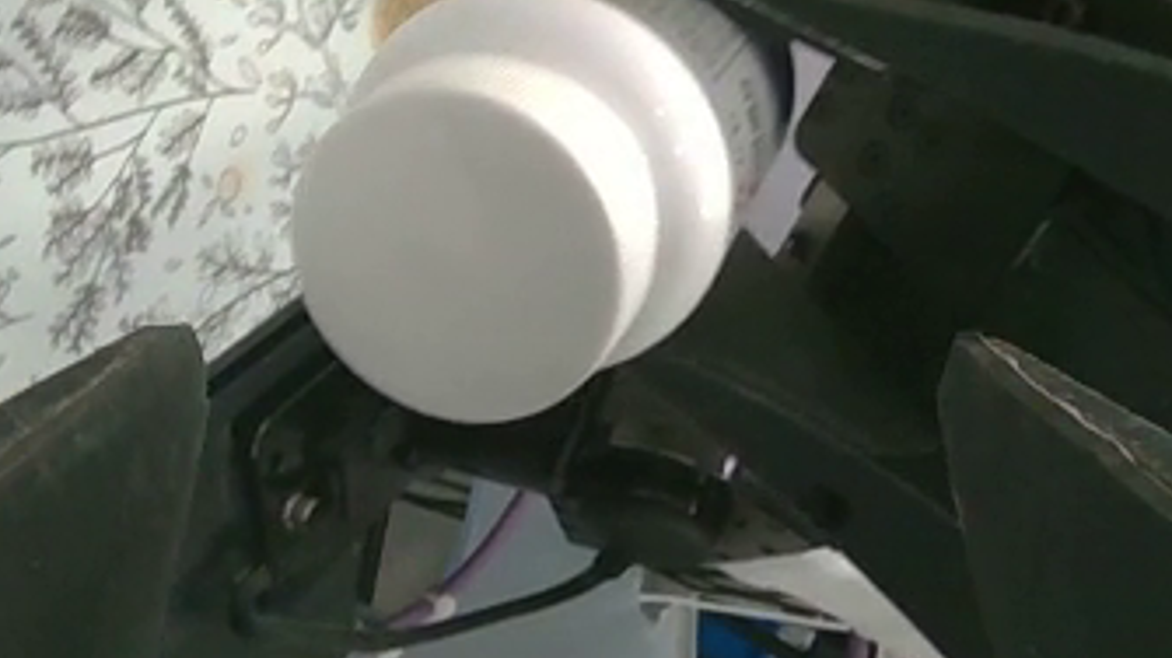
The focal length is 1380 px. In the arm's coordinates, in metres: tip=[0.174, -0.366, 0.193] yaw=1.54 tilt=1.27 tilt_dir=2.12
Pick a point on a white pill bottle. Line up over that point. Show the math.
White pill bottle: pixel (530, 183)
Where the gripper would land: (544, 366)
Gap right in the picture ≈ -0.003 m
Gap up in the picture ≈ 0.022 m
Picture right, in the arm's axes = (cos(yaw), sin(yaw)) = (cos(1.54), sin(1.54)) = (0.031, 1.000)
Picture up, in the arm's axes = (-sin(yaw), cos(yaw)) = (-1.000, 0.031)
Move = gap right · picture right + gap up · picture up = -0.003 · (0.031, 1.000) + 0.022 · (-1.000, 0.031) = (-0.022, -0.002) m
Target = tip + move = (0.174, -0.366) + (-0.022, -0.002) = (0.152, -0.368) m
Length of the move = √((-0.022)² + (-0.002)²) = 0.022 m
Lined up to begin with (within 0.02 m)? 0.022 ≥ 0.02, so no
